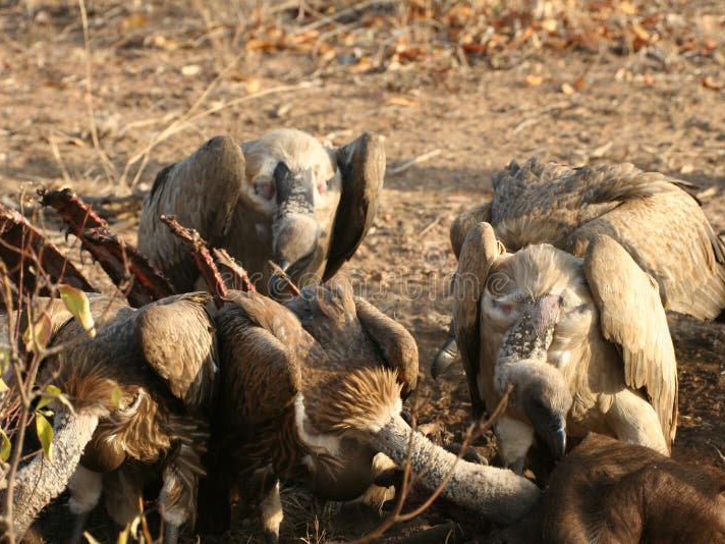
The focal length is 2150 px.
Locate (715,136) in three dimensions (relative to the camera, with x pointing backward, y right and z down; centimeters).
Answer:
(-1807, 297, -114)

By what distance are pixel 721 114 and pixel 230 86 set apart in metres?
4.83

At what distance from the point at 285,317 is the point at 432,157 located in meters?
9.34

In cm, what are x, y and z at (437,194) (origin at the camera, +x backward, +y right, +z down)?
(-1656, 58, -60)

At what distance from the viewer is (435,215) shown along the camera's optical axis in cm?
1582

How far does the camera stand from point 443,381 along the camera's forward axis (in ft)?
39.5

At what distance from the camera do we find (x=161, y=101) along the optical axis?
20084 mm

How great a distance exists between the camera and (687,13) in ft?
74.9

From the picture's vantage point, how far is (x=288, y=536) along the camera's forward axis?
942cm

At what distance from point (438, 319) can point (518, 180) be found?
164 cm

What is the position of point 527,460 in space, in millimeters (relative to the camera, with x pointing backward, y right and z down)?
(-9943, 766, 874)

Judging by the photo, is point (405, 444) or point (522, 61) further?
point (522, 61)

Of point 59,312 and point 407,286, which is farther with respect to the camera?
point 407,286

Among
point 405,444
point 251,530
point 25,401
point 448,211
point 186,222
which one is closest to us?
point 25,401

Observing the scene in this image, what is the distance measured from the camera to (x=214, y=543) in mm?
9244

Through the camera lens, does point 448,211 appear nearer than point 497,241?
No

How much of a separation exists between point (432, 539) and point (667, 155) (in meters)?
9.24

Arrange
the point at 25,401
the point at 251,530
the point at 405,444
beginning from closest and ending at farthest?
the point at 25,401, the point at 405,444, the point at 251,530

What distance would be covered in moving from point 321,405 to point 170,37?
50.5ft

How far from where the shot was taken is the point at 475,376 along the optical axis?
1015 cm

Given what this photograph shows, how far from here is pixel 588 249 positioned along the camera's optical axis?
9325mm

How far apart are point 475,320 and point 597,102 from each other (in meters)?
10.2

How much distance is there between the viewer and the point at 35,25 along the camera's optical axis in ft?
77.7
